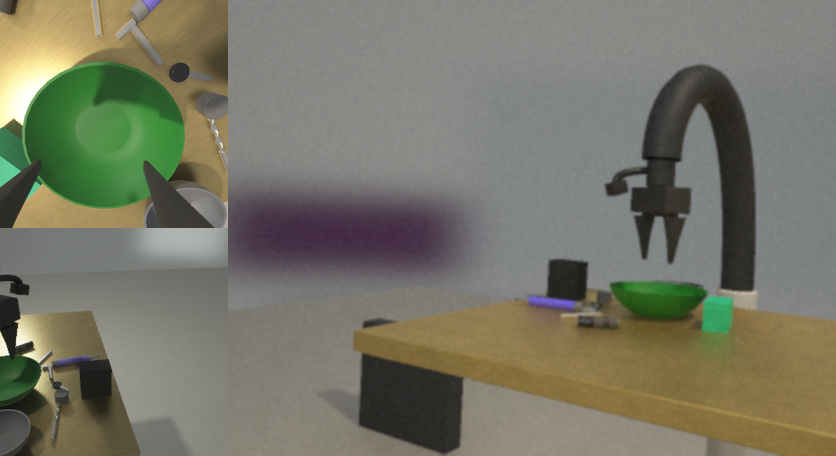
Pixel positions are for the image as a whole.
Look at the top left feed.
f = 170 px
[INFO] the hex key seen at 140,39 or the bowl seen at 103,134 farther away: bowl
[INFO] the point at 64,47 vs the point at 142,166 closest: point at 64,47
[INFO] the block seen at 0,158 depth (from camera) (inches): 7
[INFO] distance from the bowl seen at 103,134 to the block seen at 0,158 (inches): 5
